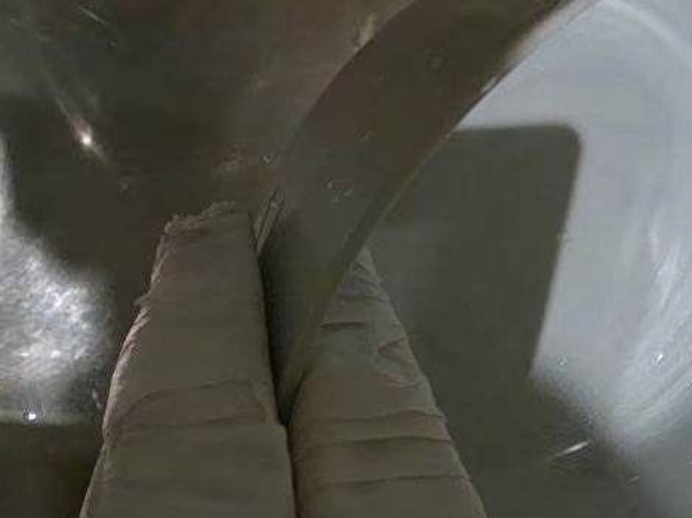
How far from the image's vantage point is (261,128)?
0.307 meters

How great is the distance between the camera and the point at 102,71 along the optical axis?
284 mm

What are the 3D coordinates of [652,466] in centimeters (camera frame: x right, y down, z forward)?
(6.0, 4.2, 20.5)

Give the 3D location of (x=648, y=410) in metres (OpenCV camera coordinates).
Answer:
(0.060, 0.031, 0.206)

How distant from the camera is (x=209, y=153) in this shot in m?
0.303

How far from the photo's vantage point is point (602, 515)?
0.661 ft

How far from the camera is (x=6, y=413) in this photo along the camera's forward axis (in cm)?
30.1

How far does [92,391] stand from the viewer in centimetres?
31.1

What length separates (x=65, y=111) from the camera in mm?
283

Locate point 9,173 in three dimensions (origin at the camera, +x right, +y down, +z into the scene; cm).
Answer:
(-10.3, -2.6, 28.2)

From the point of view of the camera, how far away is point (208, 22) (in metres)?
0.291

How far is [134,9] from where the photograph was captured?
0.925 ft
